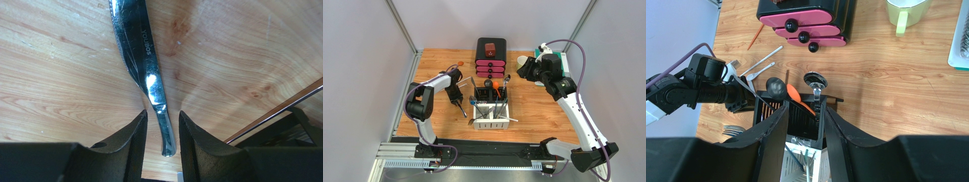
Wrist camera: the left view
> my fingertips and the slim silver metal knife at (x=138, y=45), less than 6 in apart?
Yes.
